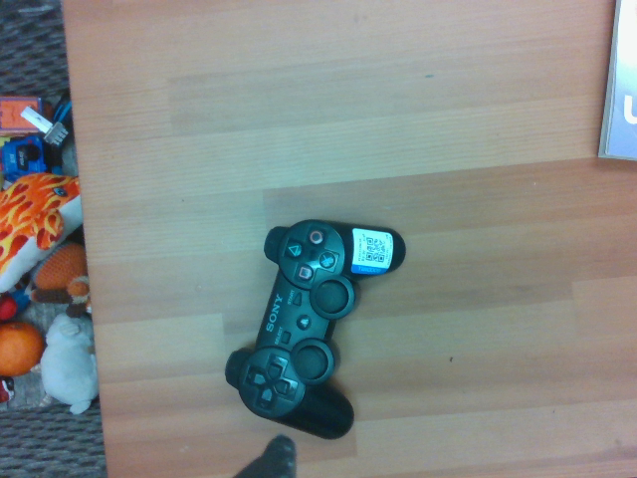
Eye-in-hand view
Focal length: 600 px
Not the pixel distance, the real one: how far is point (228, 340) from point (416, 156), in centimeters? 18.5 centimeters.
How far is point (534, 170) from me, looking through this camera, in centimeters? 42.5 centimeters.
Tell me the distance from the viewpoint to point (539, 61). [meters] 0.424 meters.
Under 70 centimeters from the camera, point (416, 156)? Yep.
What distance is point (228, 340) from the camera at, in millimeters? 427 millimeters.
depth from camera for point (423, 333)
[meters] 0.425 meters.
